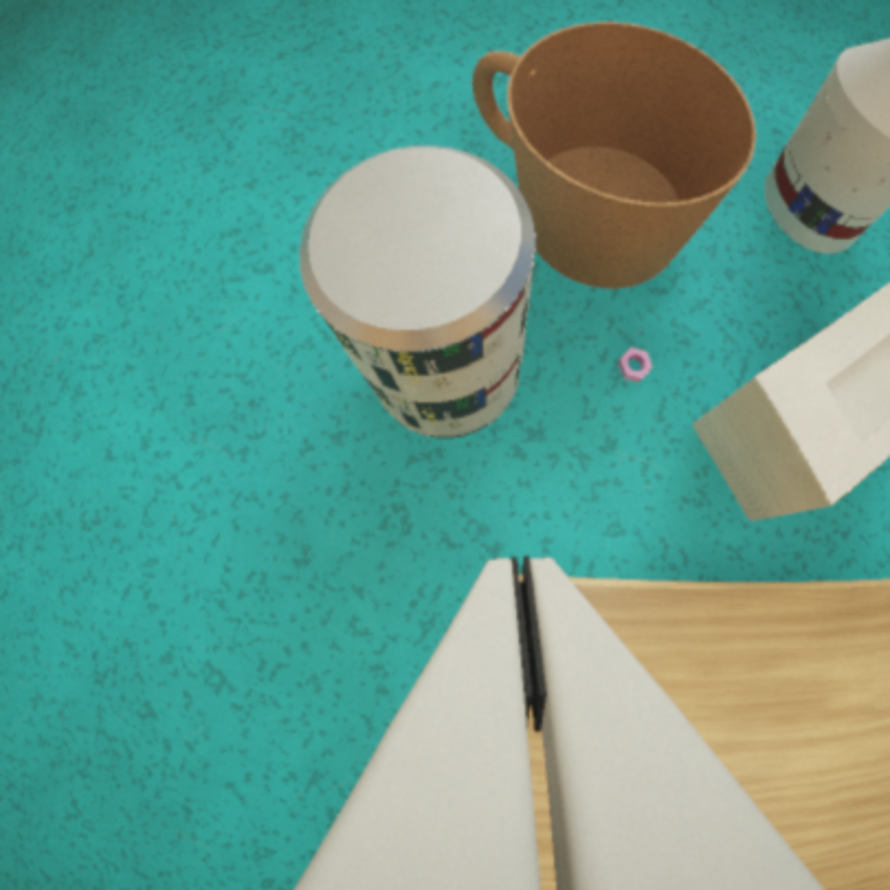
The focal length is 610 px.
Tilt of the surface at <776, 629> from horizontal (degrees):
0
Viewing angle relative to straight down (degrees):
12
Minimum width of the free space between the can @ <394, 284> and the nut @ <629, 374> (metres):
0.046
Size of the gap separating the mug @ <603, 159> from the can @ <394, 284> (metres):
0.030
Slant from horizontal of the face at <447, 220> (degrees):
0
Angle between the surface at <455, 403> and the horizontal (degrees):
90
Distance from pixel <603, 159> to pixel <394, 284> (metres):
0.193
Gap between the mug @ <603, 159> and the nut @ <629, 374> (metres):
0.032
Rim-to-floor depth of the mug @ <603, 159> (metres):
0.080
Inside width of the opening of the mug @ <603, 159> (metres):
0.097
